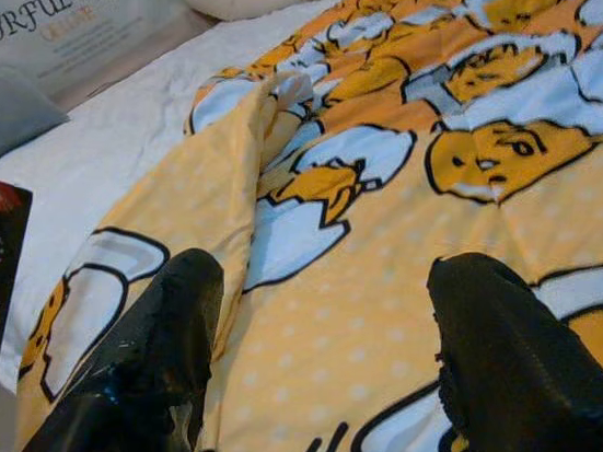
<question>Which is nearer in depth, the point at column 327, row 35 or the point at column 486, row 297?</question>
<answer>The point at column 486, row 297</answer>
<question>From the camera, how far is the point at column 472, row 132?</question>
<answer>41.6 centimeters</answer>
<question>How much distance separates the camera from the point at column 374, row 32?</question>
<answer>79.7 centimeters</answer>
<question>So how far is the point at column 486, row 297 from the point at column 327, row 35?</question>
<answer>90.9 centimeters</answer>
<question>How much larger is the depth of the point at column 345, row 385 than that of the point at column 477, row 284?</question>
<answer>18.0 centimeters</answer>
